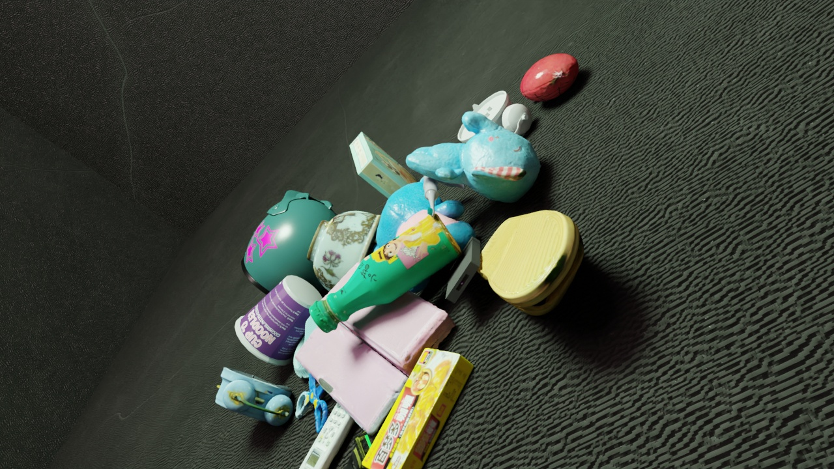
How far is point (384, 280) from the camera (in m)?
0.748
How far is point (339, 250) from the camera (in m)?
0.963
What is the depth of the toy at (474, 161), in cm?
81.7
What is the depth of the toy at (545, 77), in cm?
93.4
